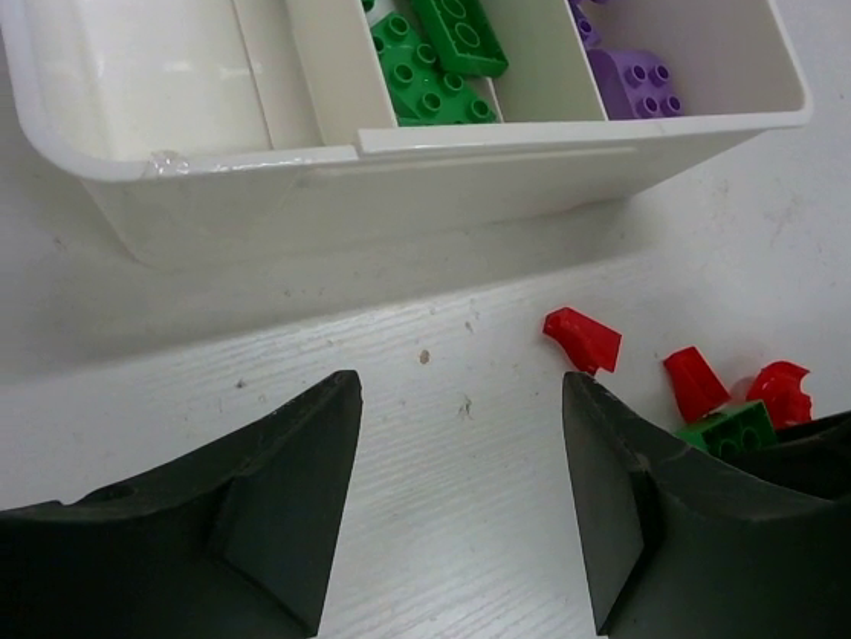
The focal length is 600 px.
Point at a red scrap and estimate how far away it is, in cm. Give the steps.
Location: (588, 341)
Opposite edges: (544, 323), (616, 360)
Size in pixels = √((616 - 544)² + (360 - 323)²) = 81 px
Actual size ≈ 3.6 cm
Depth = focal length × actual size / size in pixels = 600 × 3.6 / 81 = 26.7 cm
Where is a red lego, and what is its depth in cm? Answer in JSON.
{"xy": [775, 385], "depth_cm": 31.0}
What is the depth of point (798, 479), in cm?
22.3
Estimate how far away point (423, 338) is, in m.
0.24
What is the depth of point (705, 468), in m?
0.09
